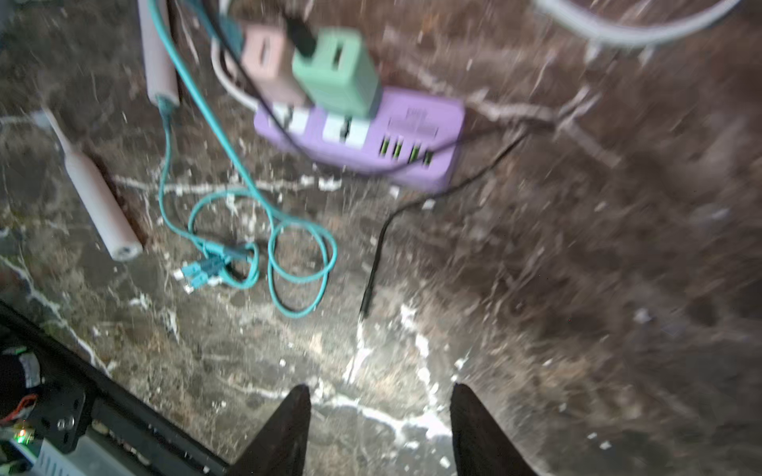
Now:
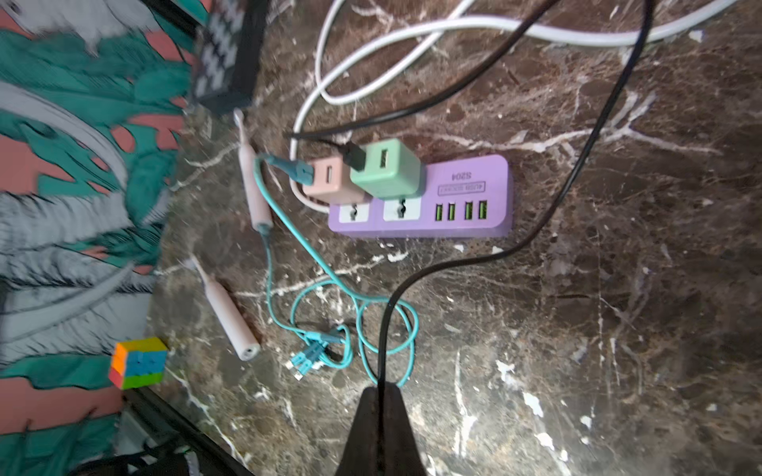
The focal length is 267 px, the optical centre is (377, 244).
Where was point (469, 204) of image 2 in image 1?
[416, 148]
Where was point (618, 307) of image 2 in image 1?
[512, 277]
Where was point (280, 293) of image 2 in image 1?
[178, 191]
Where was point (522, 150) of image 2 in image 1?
[478, 112]
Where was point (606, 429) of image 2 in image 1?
[472, 371]
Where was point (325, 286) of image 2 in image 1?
[239, 197]
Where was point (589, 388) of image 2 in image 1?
[470, 338]
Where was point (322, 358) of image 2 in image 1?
[221, 274]
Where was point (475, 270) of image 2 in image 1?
[404, 218]
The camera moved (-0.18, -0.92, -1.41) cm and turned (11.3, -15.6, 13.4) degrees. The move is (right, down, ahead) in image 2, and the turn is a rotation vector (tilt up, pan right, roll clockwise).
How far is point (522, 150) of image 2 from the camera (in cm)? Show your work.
Same point in image 1: (478, 112)
Lens distortion: small, but non-square pixels can throw off triangulation
Depth by eye ~ 20.6 cm
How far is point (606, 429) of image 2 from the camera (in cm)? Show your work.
Same point in image 1: (472, 371)
Lens distortion: small, but non-square pixels can throw off triangulation
Depth by eye ~ 15.8 cm
